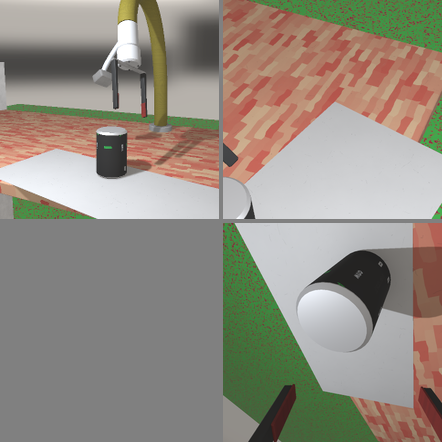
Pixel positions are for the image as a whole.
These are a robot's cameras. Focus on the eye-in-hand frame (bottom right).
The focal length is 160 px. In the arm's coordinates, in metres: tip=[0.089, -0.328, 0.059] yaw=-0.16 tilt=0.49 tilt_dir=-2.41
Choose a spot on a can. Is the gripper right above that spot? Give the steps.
Can: pixel (345, 302)
Going straight down, the gripper lands at: (388, 300)
Error right in the picture ≈ -0.024 m
Error up in the picture ≈ 0.052 m
Picture right, in the arm's axes = (cos(yaw), sin(yaw)) = (cos(-0.16), sin(-0.16)) = (0.987, -0.159)
Picture up, in the arm's axes = (-sin(yaw), cos(yaw)) = (0.159, 0.987)
Move = error right × picture right + error up × picture up = -0.024 × (0.987, -0.159) + 0.052 × (0.159, 0.987) = (-0.015, 0.055) m
Goal = tip + move = (0.089, -0.328) + (-0.015, 0.055) = (0.074, -0.273) m
Length of the move = √((-0.015)² + 0.055²) = 0.057 m
Lined up (within 0.02 m)? 0.057 ≥ 0.02, so no
